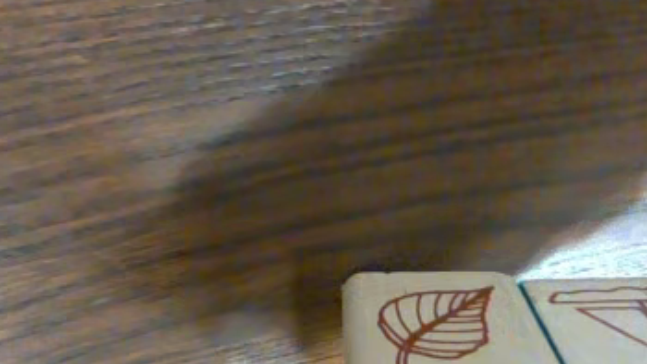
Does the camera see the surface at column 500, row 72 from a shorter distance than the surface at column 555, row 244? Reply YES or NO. YES
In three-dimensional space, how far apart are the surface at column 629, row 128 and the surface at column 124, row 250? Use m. 0.098 meters or so.
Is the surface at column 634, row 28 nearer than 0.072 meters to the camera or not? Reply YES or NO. NO
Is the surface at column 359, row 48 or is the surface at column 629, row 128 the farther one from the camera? The surface at column 629, row 128 lies farther out.
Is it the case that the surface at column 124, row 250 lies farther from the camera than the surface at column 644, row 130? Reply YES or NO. NO
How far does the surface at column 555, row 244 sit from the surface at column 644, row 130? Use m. Somewhere around 0.029 meters.
